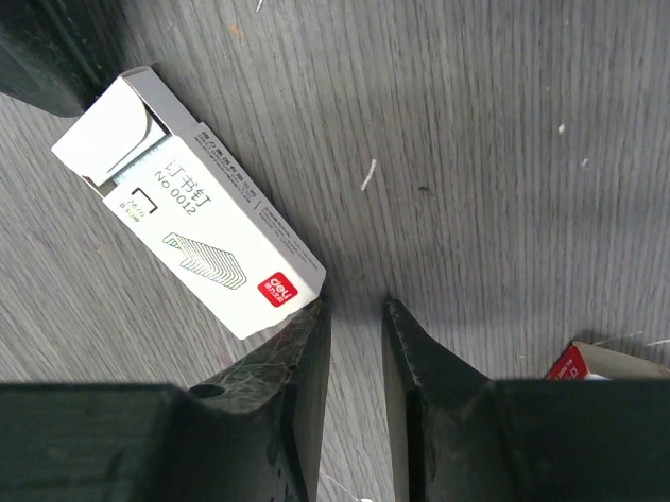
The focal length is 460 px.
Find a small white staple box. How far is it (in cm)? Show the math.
Location: (160, 168)
Edge pixels: (152, 251), (239, 166)
Size in pixels = √((239 − 152)² + (251 − 166)²) = 122 px
True size ≈ 3.2 cm
Depth = focal length × true size ÷ size in pixels = 460 × 3.2 ÷ 122 = 12.1 cm
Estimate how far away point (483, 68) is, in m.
0.110
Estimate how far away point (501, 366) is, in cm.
16.0
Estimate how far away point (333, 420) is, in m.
0.181
